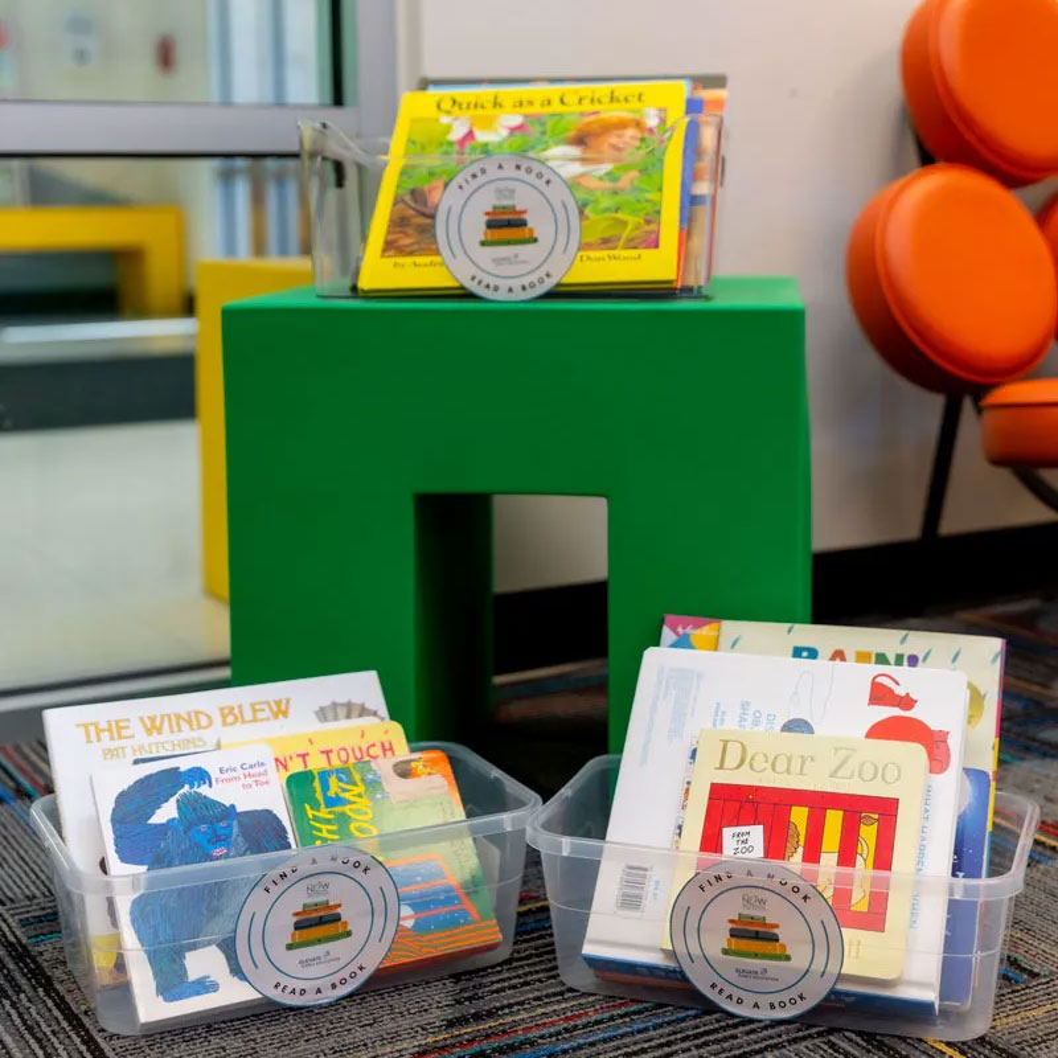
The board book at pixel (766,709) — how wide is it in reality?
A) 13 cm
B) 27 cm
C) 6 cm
B

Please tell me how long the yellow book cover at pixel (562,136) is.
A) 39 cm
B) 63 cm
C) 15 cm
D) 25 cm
D

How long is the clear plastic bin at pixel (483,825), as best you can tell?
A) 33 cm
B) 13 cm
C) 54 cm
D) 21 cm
A

